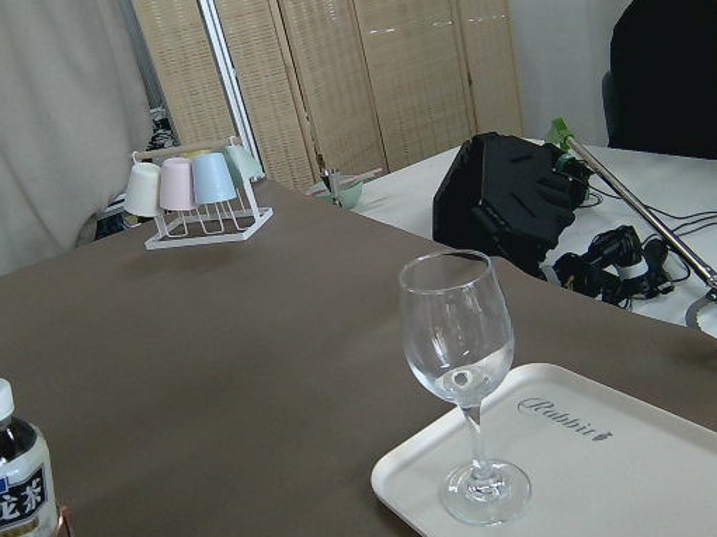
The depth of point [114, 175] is 1.94 metres.
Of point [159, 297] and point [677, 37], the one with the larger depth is point [677, 37].
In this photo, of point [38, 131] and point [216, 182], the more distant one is point [38, 131].
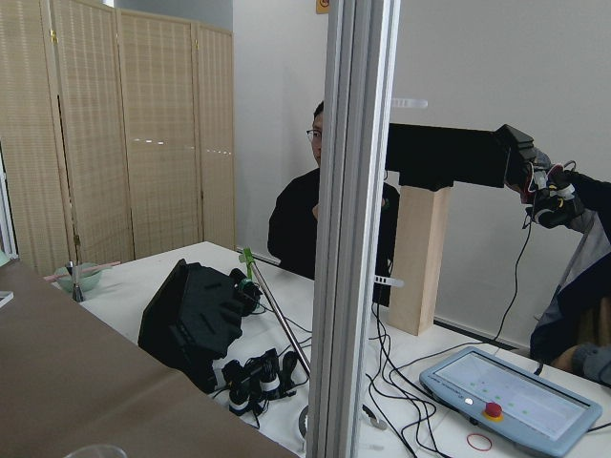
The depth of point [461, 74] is 2.19 metres.
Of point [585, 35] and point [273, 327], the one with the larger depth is point [585, 35].
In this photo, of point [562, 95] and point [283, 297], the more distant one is point [562, 95].
